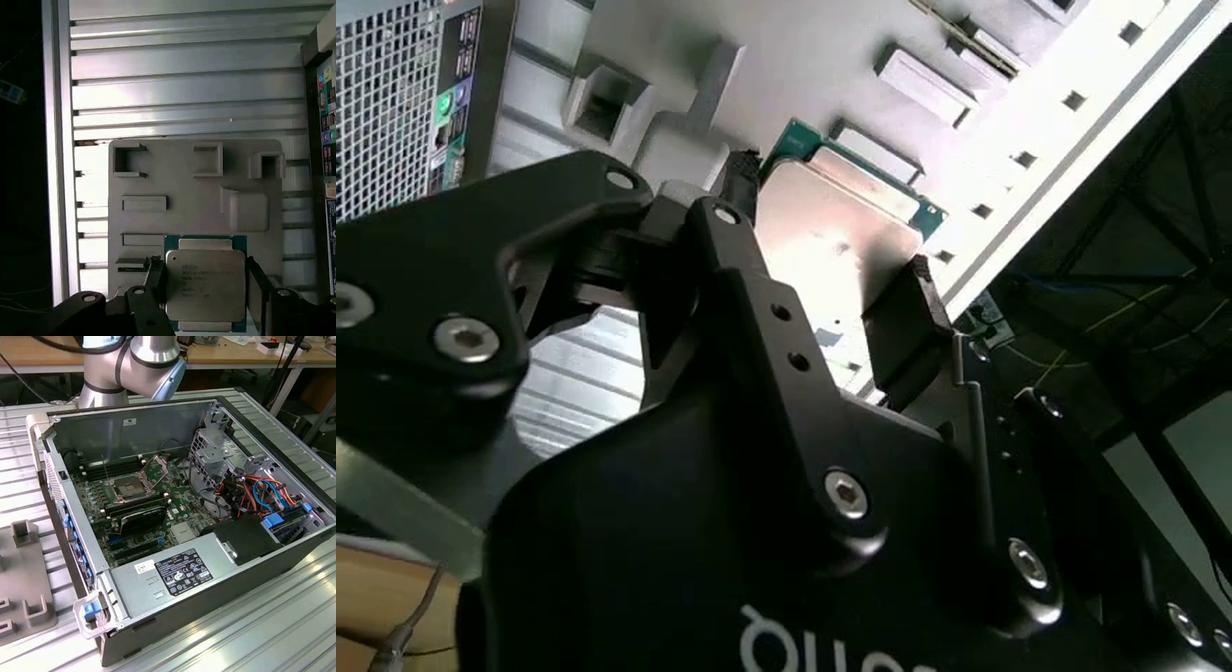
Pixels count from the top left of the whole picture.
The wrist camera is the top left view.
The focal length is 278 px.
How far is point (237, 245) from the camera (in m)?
0.156
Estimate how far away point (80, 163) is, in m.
0.357
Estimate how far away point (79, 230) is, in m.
0.356
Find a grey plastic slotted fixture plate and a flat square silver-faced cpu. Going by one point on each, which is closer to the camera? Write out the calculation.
Grey plastic slotted fixture plate: pixel (192, 189), depth ~ 34.5 cm
Flat square silver-faced cpu: pixel (204, 283), depth ~ 14.7 cm
Depths: 14.7 < 34.5
Closer: flat square silver-faced cpu
